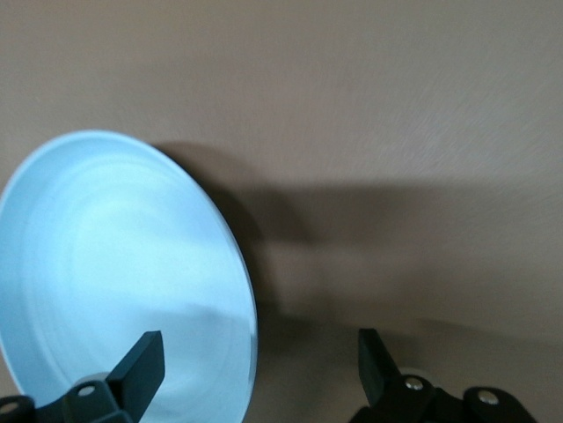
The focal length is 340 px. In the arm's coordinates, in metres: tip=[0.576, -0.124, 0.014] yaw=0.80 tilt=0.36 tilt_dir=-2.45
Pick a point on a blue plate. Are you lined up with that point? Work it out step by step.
Blue plate: at (113, 265)
Where the gripper would land: (278, 318)
Gap right in the picture ≈ -0.111 m
Gap up in the picture ≈ 0.022 m
Picture right, in the arm's axes = (cos(yaw), sin(yaw)) = (cos(0.80), sin(0.80)) = (0.697, 0.717)
Picture up, in the arm's axes = (-sin(yaw), cos(yaw)) = (-0.717, 0.697)
Move = gap right × picture right + gap up × picture up = -0.111 × (0.697, 0.717) + 0.022 × (-0.717, 0.697) = (-0.093, -0.064) m
Goal = tip + move = (0.576, -0.124) + (-0.093, -0.064) = (0.483, -0.188) m
Distance to move = √((-0.093)² + (-0.064)²) = 0.113 m
Lined up (within 0.02 m)? 0.113 ≥ 0.02, so no
